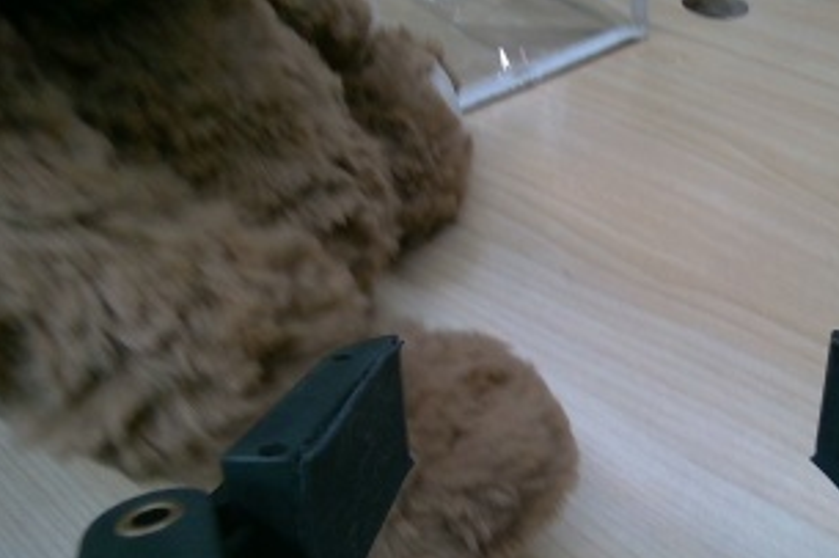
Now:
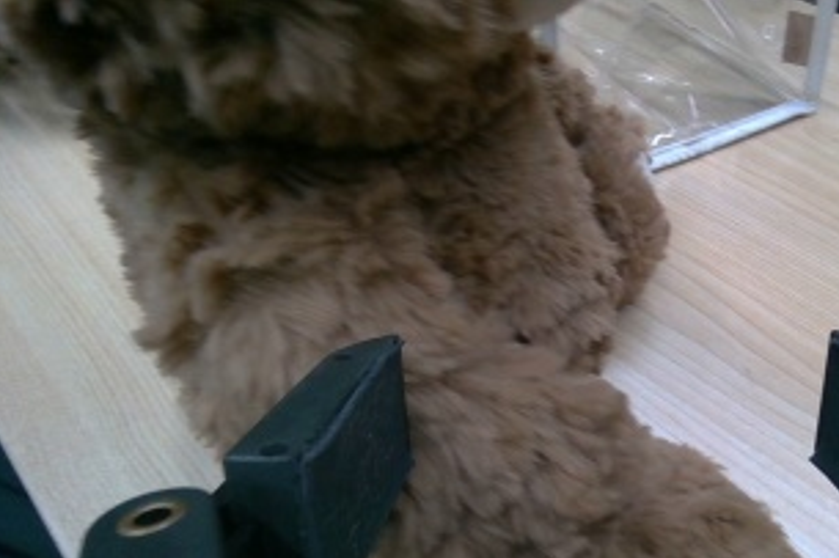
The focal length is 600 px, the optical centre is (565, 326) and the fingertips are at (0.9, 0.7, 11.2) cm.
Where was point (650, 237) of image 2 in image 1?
[447, 149]
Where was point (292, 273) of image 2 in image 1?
out of view
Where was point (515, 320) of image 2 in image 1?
[224, 195]
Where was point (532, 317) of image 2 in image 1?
[244, 192]
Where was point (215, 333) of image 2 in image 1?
out of view
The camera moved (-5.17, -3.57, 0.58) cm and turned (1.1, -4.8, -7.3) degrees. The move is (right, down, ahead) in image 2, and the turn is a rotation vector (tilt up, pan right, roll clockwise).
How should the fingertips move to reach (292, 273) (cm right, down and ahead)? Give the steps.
In image 1: out of view, so can't triangulate
Depth by eye ≈ 12.8 cm
Right of the camera = (x - centre x) * depth / focal length = (292 - 565) * 12.8 / 600 = -5.8 cm
Down from the camera = (y - centre y) * depth / focal length = (273 - 326) * 12.8 / 600 = -1.1 cm
Offset = (right, down, depth) - fingertips = (-5.8, -1.1, 12.8) - (0.9, 0.7, 11.2) = (-6.7, -1.8, 1.6) cm
If I closed now, would that point be between the fingertips? no
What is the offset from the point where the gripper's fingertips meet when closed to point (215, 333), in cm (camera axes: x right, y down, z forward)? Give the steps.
In image 1: out of view, so can't triangulate
Depth by eye ≈ 12.9 cm
Right of the camera = (x - centre x) * depth / focal length = (215 - 565) * 12.9 / 600 = -7.5 cm
Down from the camera = (y - centre y) * depth / focal length = (333 - 326) * 12.9 / 600 = 0.2 cm
Offset = (right, down, depth) - fingertips = (-7.5, 0.2, 12.9) - (0.9, 0.7, 11.2) = (-8.4, -0.5, 1.7) cm
If I closed now, would that point be between the fingertips? no
